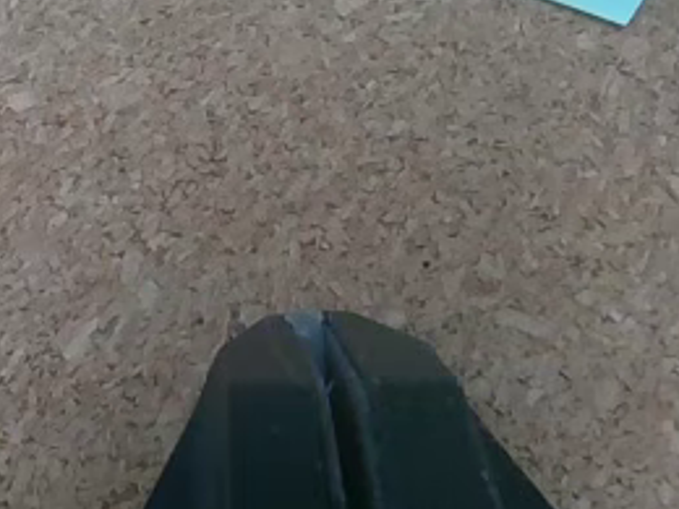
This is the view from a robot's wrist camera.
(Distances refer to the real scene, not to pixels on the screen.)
> How far is the spot at pixel 244,155 to the spot at pixel 507,348?
The Euclidean distance from the spot at pixel 244,155 to the spot at pixel 507,348 measures 0.038m.
> What distance separates the spot at pixel 97,116 from the spot at pixel 366,202?
In the real scene, the spot at pixel 97,116 and the spot at pixel 366,202 are separated by 0.035m, point to point.
> does the camera sit more than 0.05m from the spot at pixel 521,48
yes
